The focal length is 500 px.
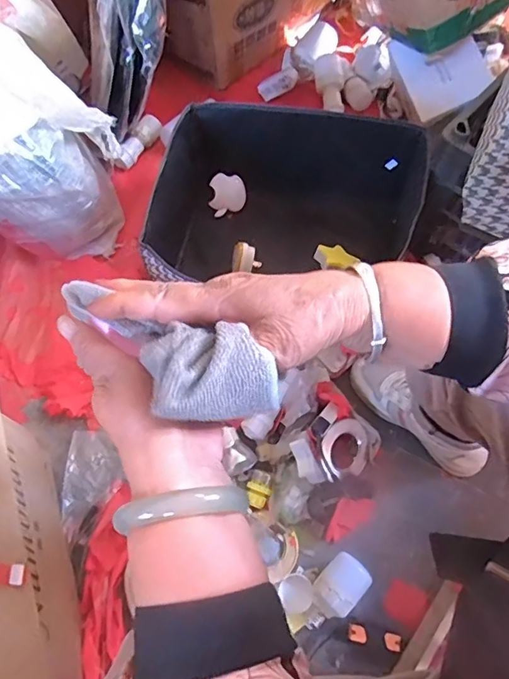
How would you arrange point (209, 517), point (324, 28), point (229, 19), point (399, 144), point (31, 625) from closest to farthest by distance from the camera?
point (209, 517), point (31, 625), point (399, 144), point (229, 19), point (324, 28)

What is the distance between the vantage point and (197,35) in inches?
40.58

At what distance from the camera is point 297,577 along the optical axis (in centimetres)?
71.5

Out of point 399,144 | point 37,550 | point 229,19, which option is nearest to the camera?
point 37,550

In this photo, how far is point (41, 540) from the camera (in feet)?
2.07

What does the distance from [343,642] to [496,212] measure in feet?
1.98

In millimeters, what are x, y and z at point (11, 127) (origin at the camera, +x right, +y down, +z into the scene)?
(-337, -293, 687)

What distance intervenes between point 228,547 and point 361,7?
1111 mm

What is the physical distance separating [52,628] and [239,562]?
1.453 ft

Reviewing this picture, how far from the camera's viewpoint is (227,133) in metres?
0.90

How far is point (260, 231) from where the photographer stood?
3.295ft

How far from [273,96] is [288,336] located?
97.9 centimetres

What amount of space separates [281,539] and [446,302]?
0.54m

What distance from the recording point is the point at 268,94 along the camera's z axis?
109.5 cm

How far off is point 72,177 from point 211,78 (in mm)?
495

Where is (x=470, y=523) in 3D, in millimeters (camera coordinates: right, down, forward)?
(330, 281, 758)

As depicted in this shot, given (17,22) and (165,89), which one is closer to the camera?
(17,22)

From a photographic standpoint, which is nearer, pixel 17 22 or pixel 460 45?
pixel 17 22

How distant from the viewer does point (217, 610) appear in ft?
0.81

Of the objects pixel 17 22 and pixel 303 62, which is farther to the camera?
pixel 303 62

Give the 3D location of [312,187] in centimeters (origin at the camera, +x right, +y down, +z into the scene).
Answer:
(11.0, -29.0, 94.7)

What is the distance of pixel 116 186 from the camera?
1.03 m

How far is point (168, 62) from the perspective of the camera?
1127 millimetres
